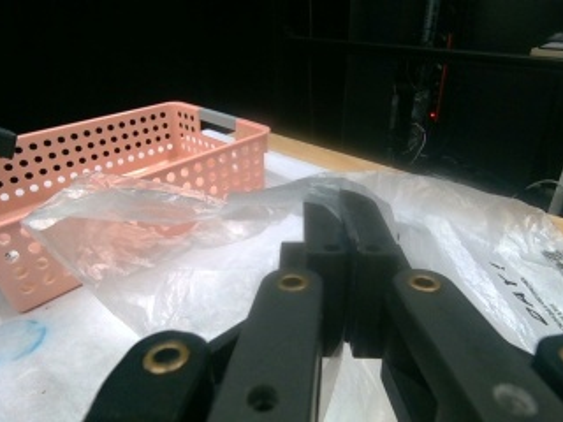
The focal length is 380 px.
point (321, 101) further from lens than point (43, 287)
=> yes
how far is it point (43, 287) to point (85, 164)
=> I get 22.9 centimeters.
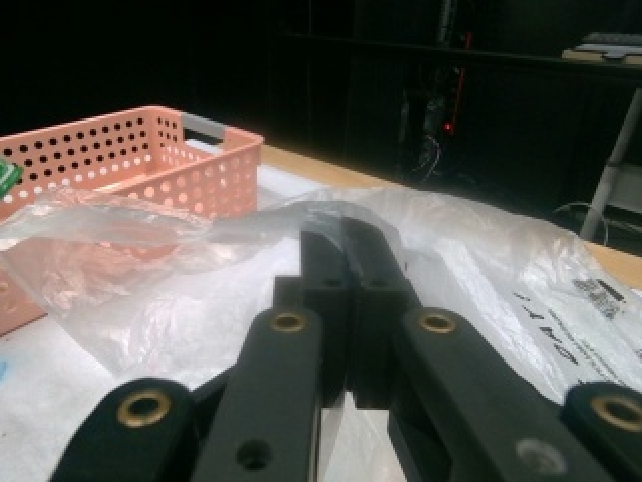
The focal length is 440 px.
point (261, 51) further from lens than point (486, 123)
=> no
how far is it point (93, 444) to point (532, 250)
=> I get 35.7 centimeters.
